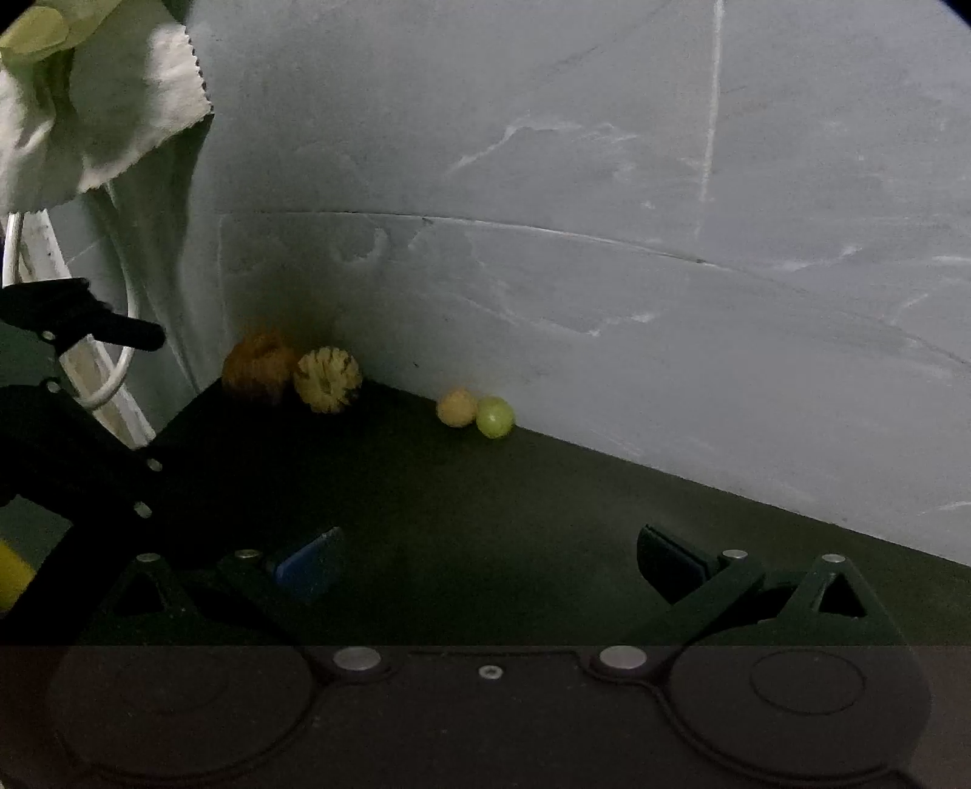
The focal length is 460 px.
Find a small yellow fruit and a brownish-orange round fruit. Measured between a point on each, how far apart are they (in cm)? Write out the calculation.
Small yellow fruit: pixel (456, 408), depth ~ 30.4 cm
Brownish-orange round fruit: pixel (255, 366), depth ~ 30.2 cm
Difference in the image plane ~ 15.2 cm
Depth difference = 30.4 - 30.2 = 0.2 cm
Total distance = sqrt(difference in the image plane**2 + depth difference**2) = sqrt(15.2**2 + 0.2**2) = 15.2 cm
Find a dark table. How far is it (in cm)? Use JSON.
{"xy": [546, 516], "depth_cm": 26.2}
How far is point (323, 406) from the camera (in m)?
0.309
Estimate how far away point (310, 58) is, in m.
0.193
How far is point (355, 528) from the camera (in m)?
0.262
